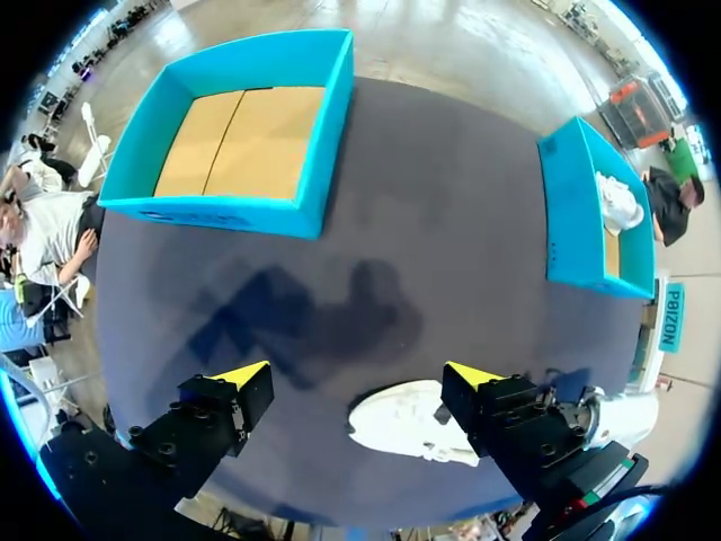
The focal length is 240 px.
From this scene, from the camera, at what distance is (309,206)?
8.81 inches

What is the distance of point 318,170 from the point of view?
0.229m

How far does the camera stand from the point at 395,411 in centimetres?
27.6

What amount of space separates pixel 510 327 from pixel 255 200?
16.15 inches

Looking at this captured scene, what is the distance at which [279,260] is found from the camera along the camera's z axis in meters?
0.330

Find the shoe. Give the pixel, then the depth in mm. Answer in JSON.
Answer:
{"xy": [407, 423], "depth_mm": 265}

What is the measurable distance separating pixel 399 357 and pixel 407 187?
0.254 meters

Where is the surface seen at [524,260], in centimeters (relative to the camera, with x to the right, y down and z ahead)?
(28.9, -2.7, 34.1)

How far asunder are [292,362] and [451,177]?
379 millimetres

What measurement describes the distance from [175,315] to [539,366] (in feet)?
2.228

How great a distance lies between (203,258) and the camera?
327mm

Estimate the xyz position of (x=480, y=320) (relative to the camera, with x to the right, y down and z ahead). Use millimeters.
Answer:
(192, 70, 337)

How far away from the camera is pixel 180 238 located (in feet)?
1.067

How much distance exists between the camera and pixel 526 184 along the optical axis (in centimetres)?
34.5

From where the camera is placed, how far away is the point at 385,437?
0.868ft
